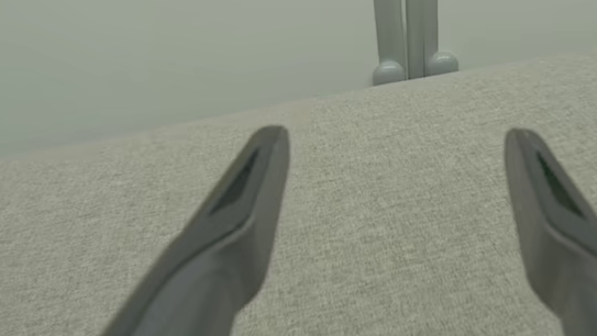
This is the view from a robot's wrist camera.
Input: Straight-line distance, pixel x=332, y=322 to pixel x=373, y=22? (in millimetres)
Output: About 478 mm
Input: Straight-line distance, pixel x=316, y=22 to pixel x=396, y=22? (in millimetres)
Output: About 94 mm
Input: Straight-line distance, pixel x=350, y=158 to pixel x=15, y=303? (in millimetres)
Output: About 145 mm
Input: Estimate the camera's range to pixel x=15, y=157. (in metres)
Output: About 0.328 m
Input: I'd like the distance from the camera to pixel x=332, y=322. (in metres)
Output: About 0.182 m
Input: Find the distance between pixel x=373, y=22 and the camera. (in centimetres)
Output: About 60.0 cm
